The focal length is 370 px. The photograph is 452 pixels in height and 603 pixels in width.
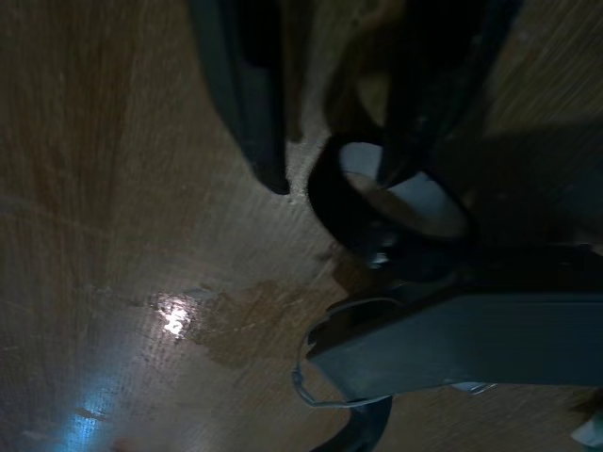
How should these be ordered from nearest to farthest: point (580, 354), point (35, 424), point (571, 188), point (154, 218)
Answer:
point (580, 354) → point (571, 188) → point (154, 218) → point (35, 424)

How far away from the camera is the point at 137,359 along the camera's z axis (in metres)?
0.229

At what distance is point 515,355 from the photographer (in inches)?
3.94

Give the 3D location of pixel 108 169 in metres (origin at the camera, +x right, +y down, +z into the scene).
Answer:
(-0.071, -0.023, 0.138)

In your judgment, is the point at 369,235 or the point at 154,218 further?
the point at 154,218

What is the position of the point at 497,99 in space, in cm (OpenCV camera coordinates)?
(5.7, -3.9, 10.8)

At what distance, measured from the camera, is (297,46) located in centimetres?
10.2

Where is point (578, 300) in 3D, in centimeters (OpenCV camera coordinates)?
(7.0, 1.7, 9.3)

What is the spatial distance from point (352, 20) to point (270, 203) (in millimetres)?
66

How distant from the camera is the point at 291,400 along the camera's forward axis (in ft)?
0.780

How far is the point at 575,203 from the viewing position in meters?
0.126

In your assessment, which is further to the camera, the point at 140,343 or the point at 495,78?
the point at 140,343

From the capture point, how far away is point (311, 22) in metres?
0.098

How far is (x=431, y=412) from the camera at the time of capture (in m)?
0.233

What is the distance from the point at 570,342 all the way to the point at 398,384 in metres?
0.049

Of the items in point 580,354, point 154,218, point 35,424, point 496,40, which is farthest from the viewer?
point 35,424

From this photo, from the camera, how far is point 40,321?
215mm

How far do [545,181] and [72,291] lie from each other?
0.706ft

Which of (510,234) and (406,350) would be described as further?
(510,234)

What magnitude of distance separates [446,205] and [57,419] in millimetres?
356

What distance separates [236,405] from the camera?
25.2 centimetres

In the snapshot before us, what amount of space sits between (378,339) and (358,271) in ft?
0.153

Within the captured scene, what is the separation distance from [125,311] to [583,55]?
0.697 feet
